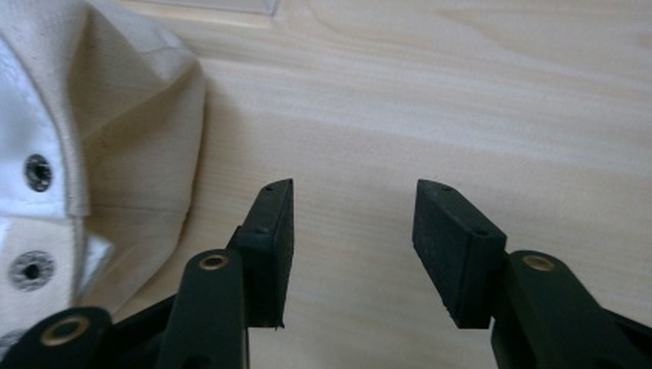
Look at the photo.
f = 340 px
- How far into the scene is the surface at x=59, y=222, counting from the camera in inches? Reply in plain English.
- 3.4 inches, roughly.
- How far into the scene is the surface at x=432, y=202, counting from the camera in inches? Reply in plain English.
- 3.5 inches, roughly.
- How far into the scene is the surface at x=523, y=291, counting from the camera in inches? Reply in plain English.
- 2.4 inches, roughly.
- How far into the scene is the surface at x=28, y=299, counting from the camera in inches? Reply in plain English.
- 3.4 inches, roughly.
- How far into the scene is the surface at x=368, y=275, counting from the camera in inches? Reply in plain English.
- 5.5 inches, roughly.
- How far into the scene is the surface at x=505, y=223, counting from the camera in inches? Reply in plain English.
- 5.4 inches, roughly.
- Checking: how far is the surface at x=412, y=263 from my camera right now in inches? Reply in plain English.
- I'd estimate 5.4 inches.
